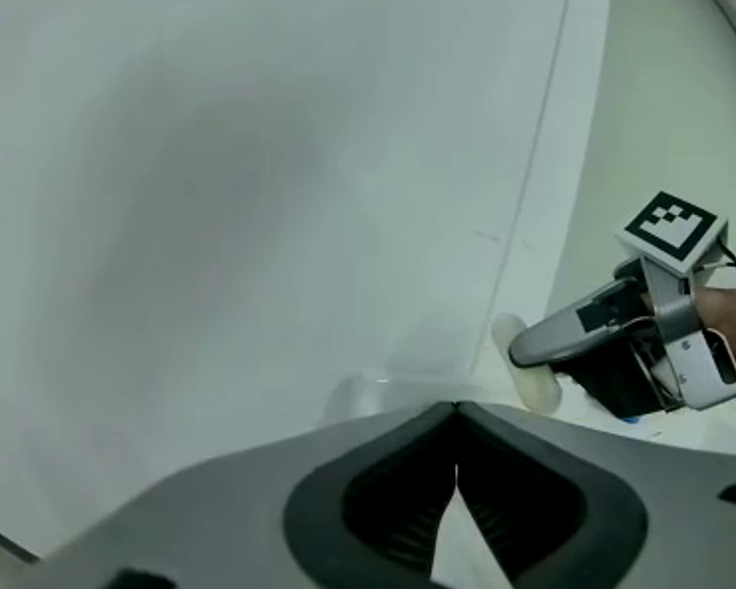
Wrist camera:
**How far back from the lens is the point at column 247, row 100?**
296 mm

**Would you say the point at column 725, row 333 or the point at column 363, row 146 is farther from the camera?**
the point at column 363, row 146

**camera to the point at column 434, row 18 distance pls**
280 mm

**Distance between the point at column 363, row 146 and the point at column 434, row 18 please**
198 mm

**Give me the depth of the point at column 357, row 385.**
379 mm

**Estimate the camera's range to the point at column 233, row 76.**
288 mm

